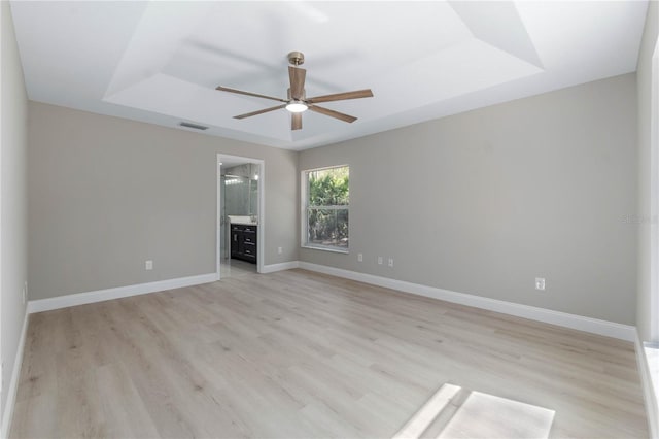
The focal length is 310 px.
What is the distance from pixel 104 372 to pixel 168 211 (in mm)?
2673

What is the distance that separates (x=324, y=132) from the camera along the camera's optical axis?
15.3 ft

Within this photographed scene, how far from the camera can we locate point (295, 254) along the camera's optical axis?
6.06 metres

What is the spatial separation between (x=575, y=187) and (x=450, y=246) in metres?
1.40

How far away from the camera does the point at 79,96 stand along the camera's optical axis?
325cm

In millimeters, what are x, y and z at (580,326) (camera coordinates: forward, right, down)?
(2896, 2371, 1008)

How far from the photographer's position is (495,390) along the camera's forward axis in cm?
194

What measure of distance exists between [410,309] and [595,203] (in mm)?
2060

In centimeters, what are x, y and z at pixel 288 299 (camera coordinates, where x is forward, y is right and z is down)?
(393, -52, 102)

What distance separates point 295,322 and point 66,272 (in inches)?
110

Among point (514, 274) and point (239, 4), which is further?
point (514, 274)

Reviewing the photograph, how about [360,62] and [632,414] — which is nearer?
[632,414]

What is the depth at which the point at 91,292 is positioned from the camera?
3.73 m

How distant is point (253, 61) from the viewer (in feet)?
9.89

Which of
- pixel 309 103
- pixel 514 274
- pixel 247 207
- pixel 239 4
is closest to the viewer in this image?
pixel 239 4

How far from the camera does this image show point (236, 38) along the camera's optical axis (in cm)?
265

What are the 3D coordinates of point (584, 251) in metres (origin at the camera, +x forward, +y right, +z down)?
(2.90, 2.41, 0.31)

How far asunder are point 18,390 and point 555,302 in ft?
14.2

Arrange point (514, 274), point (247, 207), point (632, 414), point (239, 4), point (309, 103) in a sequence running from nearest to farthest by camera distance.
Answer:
point (632, 414) → point (239, 4) → point (309, 103) → point (514, 274) → point (247, 207)

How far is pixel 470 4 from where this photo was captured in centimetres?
215

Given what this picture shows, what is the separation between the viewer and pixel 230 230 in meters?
7.34

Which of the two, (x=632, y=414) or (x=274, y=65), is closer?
(x=632, y=414)

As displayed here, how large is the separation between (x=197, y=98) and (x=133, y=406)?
11.0 feet
